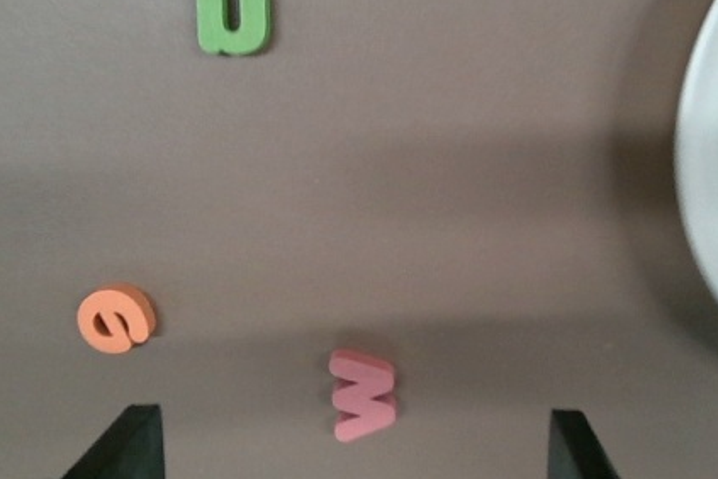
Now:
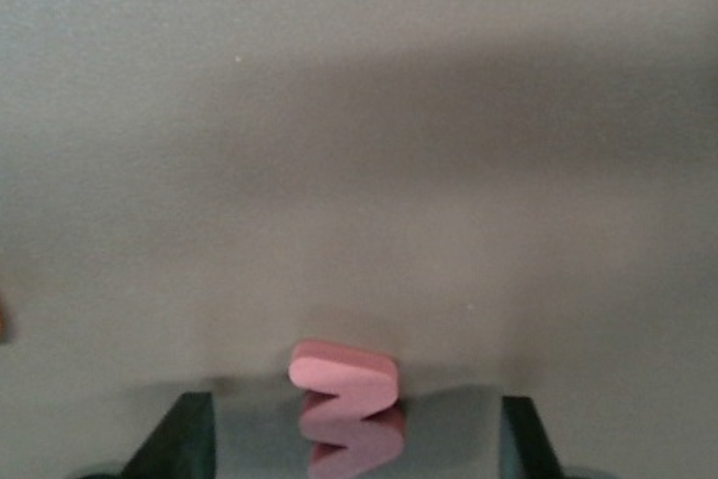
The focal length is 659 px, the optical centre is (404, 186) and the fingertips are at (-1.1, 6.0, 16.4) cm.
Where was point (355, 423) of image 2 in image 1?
[366, 401]
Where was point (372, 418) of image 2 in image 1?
[377, 398]
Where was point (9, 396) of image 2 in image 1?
[156, 368]
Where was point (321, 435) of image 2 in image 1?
[345, 407]
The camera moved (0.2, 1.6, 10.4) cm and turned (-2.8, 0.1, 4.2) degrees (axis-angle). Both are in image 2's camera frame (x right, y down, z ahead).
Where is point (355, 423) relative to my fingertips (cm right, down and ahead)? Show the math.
Match in image 1: (366, 401)
Lens distortion: small
Without the rotation = (366, 401) rotated by (2.8, -0.1, -4.2) degrees = (380, 368)
Disparity in y = 368 − 423 = -55 px
Pixels from centre = 368 − 186 = 182 px
Depth = (focal length × move down − pixels from centre × move ahead) / disparity = (659 × 1.6 − 182 × 10.4) / (-55) = (1054.4 − 1892.8) / (-55) = -838.4 / (-55) = 15.2 cm
Right of the camera = (x − centre x) × depth / focal length = (355 − 404) × 15.2 / 659 = -1.1 cm
Down from the camera = (y − centre y) × depth / focal length = (423 − 186) × 15.2 / 659 = 5.5 cm
Offset = (right, down, depth) − fingertips = (-1.1, 5.5, 15.2) − (-1.1, 6.0, 16.4) = (0.0, -0.5, -1.2) cm
If I closed now, would that point be between the fingertips? yes
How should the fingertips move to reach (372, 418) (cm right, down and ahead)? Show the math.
Match in image 1: (377, 398)
Lens distortion: small
Without the rotation = (377, 398) rotated by (2.8, -0.1, -4.2) degrees = (390, 364)
Disparity in y = 364 − 418 = -54 px
Pixels from centre = 364 − 186 = 178 px
Depth = (focal length × move down − pixels from centre × move ahead) / disparity = (659 × 1.6 − 178 × 10.4) / (-54) = (1054.4 − 1851.2) / (-54) = -796.8 / (-54) = 14.8 cm
Right of the camera = (x − centre x) × depth / focal length = (372 − 404) × 14.8 / 659 = -0.7 cm
Down from the camera = (y − centre y) × depth / focal length = (418 − 186) × 14.8 / 659 = 5.2 cm
Offset = (right, down, depth) − fingertips = (-0.7, 5.2, 14.8) − (-1.1, 6.0, 16.4) = (0.4, -0.8, -1.6) cm
If I closed now, would that point be between the fingertips? yes
